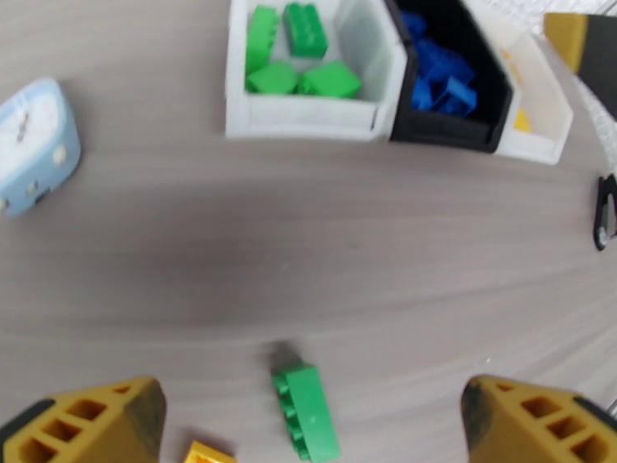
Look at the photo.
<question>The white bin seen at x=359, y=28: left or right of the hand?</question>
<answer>right</answer>
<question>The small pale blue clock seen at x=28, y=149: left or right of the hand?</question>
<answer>left</answer>
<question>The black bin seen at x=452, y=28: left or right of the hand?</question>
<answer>right</answer>
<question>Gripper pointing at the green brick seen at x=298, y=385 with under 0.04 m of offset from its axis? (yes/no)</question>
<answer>no</answer>
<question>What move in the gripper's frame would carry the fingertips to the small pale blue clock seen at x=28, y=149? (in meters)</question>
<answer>left: 0.194 m; up: 0.062 m; forward: 0.118 m</answer>
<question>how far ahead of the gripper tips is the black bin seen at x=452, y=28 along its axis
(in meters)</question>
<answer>0.301 m</answer>
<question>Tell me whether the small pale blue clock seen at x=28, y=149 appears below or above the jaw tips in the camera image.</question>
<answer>above</answer>
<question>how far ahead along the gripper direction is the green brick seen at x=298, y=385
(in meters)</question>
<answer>0.065 m</answer>
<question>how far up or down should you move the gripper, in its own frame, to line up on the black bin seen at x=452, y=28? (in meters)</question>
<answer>up: 0.152 m</answer>
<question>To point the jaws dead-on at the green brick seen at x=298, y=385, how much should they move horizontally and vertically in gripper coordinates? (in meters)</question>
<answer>left: 0.007 m; down: 0.074 m</answer>
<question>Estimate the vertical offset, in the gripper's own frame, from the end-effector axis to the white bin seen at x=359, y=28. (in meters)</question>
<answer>up: 0.129 m</answer>
